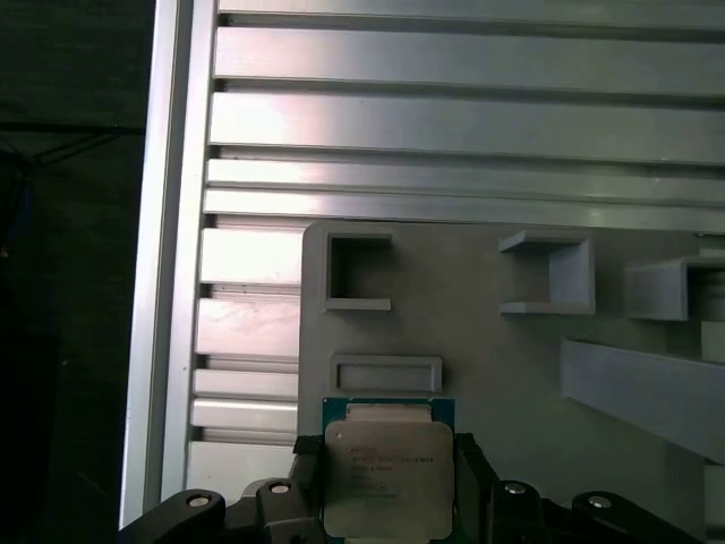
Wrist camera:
### Tell me whether the cpu at (389, 475) is closer to the camera than the spot at (164, 314). (yes/no)
yes

### Tell me whether the spot at (265, 359) is closer to the camera than the spot at (67, 22). (yes/no)
yes

### Tell me whether the spot at (65, 408) is closer to the camera than the spot at (261, 266). (yes/no)
no

### How far into the scene is the spot at (393, 135), counting from the camera? Use centimetres. Roughly is fine. Tell me briefly.
Estimated at 26 cm.

### From the viewpoint of this shot, is the spot at (620, 286) under 50 cm away? (yes/no)
yes

